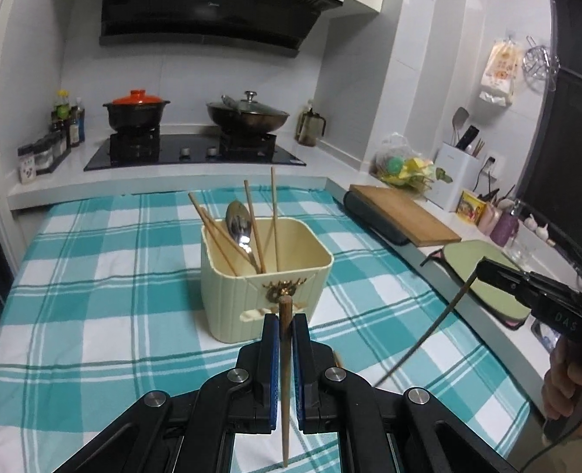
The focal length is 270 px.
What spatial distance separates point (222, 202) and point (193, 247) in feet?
0.702

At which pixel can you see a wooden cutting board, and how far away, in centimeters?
(405, 214), 70.0 centimeters

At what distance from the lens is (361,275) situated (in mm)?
546

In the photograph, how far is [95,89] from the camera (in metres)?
0.805

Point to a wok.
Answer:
(248, 116)

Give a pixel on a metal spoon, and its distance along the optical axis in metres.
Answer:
(239, 227), 0.374 metres

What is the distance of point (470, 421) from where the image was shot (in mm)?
272

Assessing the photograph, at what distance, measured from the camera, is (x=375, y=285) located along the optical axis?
528 millimetres

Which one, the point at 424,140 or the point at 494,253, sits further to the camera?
the point at 424,140

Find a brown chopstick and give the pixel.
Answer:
(285, 379)

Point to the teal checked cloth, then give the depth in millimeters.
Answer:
[110,270], 399 millimeters

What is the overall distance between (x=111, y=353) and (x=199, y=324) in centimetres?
13.9

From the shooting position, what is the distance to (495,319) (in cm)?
40.5

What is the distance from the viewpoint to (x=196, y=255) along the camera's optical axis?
1.614ft

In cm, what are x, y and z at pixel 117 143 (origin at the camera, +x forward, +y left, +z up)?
(72.5, 57.5, 32.4)

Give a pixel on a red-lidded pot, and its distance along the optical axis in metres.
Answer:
[137, 111], 0.705 metres

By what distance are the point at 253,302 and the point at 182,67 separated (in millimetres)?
1133

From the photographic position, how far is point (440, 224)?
27.72 inches

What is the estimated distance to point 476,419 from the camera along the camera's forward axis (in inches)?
10.81

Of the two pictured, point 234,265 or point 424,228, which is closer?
point 234,265

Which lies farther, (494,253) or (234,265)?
(494,253)

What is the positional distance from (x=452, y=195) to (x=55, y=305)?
1.190 meters

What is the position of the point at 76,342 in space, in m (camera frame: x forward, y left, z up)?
(0.265, 0.299, -0.143)
